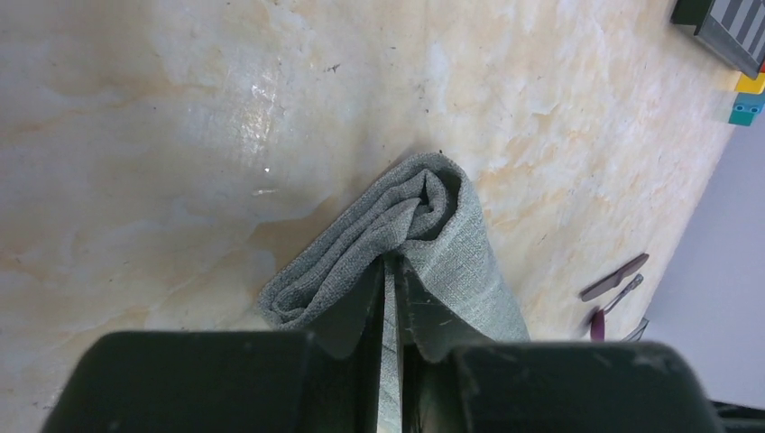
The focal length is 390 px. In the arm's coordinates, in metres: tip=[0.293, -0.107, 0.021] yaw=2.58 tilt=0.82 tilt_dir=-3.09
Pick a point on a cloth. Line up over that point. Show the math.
Cloth: at (415, 216)
Spot straight below the gripper: (371, 256)
Error right in the image ~ 0.012 m
Error up in the image ~ 0.018 m
Image right, in the arm's axes = (cos(yaw), sin(yaw)) = (cos(2.58), sin(2.58)) = (-0.846, 0.533)
Image up, in the arm's axes = (-sin(yaw), cos(yaw)) = (-0.533, -0.846)
Move = error right * image right + error up * image up = 0.012 * (-0.846, 0.533) + 0.018 * (-0.533, -0.846) = (-0.020, -0.009) m
Goal = tip + move = (0.293, -0.107) + (-0.020, -0.009) = (0.273, -0.116) m
Distance to move = sqrt((-0.020)**2 + (-0.009)**2) = 0.022 m
Lined up before moving (within 0.02 m)? 0.022 >= 0.02, so no
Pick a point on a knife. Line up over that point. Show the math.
Knife: at (628, 270)
Spot straight below the gripper: (371, 256)
Error right in the image ~ 0.398 m
Error up in the image ~ -0.177 m
Image right, in the arm's axes = (cos(yaw), sin(yaw)) = (cos(2.58), sin(2.58)) = (-0.846, 0.533)
Image up, in the arm's axes = (-sin(yaw), cos(yaw)) = (-0.533, -0.846)
Move = error right * image right + error up * image up = 0.398 * (-0.846, 0.533) + (-0.177) * (-0.533, -0.846) = (-0.242, 0.362) m
Goal = tip + move = (0.293, -0.107) + (-0.242, 0.362) = (0.051, 0.255) m
Distance to move = sqrt((-0.242)**2 + 0.362**2) = 0.435 m
Lined up before moving (within 0.02 m)? 0.435 >= 0.02, so no
